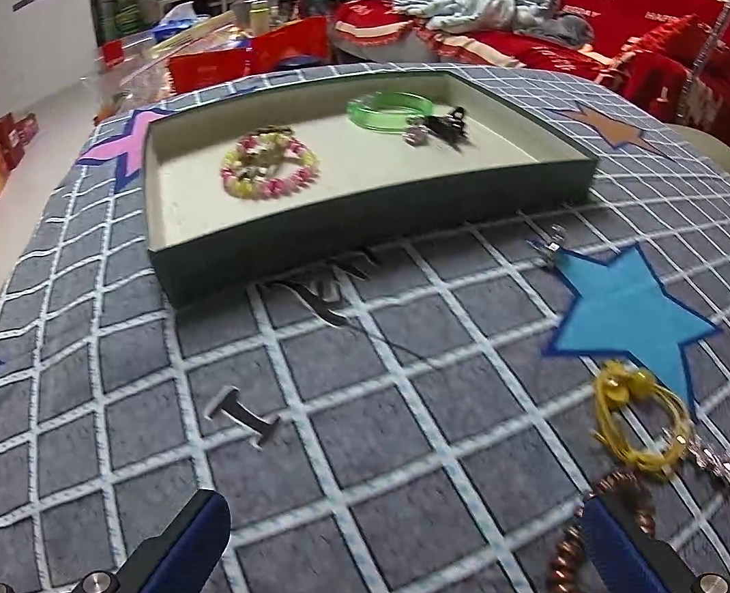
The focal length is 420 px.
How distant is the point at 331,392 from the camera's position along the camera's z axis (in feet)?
0.535

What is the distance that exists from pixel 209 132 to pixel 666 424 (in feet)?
1.254

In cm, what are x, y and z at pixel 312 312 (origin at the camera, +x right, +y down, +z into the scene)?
(-2.4, 0.7, 19.2)

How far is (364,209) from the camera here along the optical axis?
20.9 cm

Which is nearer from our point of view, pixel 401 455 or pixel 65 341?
pixel 401 455

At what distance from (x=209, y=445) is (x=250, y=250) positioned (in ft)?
0.301

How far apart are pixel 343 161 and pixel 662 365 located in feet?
0.790

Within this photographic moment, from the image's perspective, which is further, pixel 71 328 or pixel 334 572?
pixel 71 328

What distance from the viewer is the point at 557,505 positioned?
4.99 inches

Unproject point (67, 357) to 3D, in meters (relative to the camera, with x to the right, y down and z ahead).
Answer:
(-0.154, 0.023, 0.176)

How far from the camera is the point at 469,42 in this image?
4.406 feet

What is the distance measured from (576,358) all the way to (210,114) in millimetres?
333

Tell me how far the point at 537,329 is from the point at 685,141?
52.1 cm

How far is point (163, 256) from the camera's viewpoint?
175mm

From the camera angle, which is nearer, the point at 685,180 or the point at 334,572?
the point at 334,572

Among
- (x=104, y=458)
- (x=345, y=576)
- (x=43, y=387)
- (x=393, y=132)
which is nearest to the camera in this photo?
(x=345, y=576)

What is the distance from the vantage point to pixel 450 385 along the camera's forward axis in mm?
165

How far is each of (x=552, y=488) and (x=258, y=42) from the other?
2.776ft

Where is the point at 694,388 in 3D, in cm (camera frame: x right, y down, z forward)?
(16.6, 3.9, 16.2)

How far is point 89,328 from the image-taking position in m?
0.188

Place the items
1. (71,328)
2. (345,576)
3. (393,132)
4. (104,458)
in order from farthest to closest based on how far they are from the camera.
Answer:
(393,132)
(71,328)
(104,458)
(345,576)

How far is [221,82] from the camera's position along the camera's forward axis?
0.709 m

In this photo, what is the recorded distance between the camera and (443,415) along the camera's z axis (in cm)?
15.5
